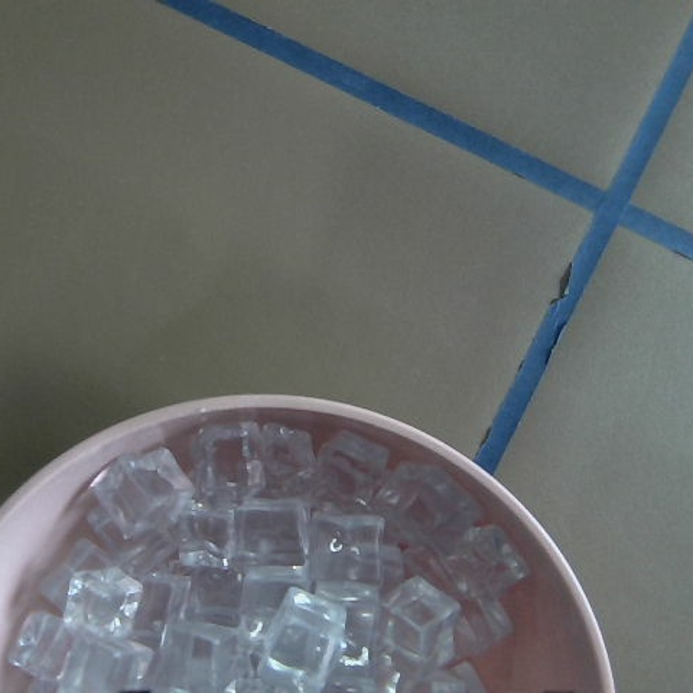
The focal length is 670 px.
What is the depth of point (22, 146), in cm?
28.4
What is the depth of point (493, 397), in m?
0.285
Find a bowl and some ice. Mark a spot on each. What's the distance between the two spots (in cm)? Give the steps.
Bowl: at (555, 650), depth: about 21.2 cm
Ice: at (305, 643), depth: about 22.7 cm
Offset in the image plane: about 7.9 cm
Depth offset = 22.7 - 21.2 = 1.5 cm
Distance = sqrt(offset in the image plane^2 + depth offset^2) = sqrt(7.9^2 + 1.5^2) = 8.0 cm
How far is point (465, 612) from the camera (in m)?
0.234
